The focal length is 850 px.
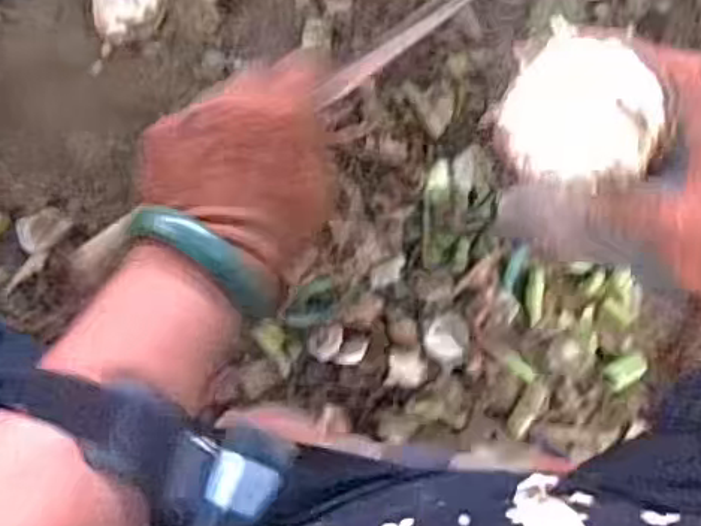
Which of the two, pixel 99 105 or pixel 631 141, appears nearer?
pixel 631 141

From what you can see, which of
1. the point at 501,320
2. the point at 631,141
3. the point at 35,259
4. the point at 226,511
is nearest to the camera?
the point at 631,141

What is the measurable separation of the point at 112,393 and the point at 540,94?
0.187m

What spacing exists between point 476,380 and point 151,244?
12.70 inches

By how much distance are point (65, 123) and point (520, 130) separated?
40.0 cm

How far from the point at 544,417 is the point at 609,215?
41.9 cm

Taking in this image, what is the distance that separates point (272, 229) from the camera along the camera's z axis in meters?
0.366

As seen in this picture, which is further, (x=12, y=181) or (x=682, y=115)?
(x=12, y=181)

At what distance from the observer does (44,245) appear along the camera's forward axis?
0.567 m

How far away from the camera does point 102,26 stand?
553 mm

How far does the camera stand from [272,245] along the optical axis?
0.365m

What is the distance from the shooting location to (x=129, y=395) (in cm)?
31.6

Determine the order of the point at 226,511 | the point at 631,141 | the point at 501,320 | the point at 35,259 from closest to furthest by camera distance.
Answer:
the point at 631,141
the point at 226,511
the point at 35,259
the point at 501,320

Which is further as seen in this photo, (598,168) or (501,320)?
(501,320)

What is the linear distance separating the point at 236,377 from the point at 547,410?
0.782 feet

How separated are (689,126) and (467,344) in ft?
1.178

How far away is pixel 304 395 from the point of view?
58.8 centimetres

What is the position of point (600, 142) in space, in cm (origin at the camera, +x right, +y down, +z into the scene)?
(7.5, -3.6, 25.7)

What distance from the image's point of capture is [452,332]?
61.4 centimetres

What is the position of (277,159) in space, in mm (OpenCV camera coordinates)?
(-32, -46, 374)

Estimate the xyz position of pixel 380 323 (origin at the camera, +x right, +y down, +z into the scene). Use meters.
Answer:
(0.021, 0.043, 0.602)

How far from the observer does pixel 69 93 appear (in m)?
0.582

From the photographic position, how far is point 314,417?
58.1 centimetres
